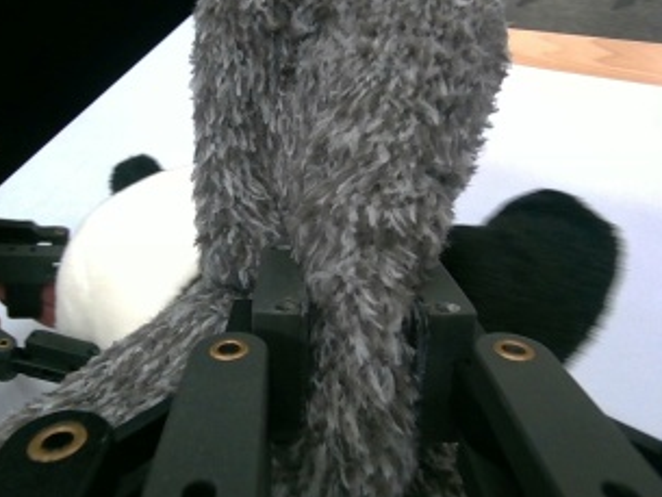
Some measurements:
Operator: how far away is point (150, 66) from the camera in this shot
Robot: 52.7 cm.
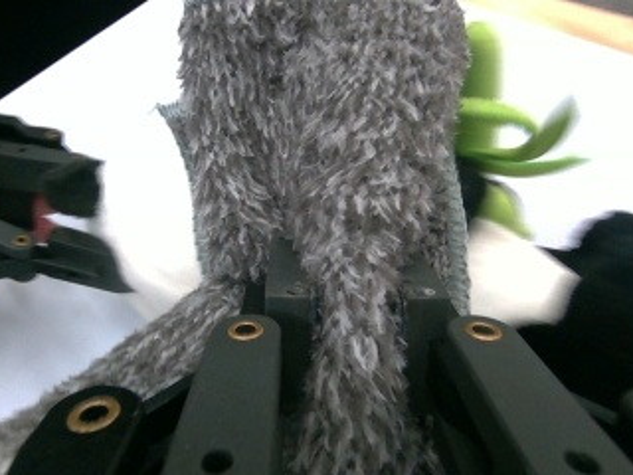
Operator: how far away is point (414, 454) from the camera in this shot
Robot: 7.6 cm.
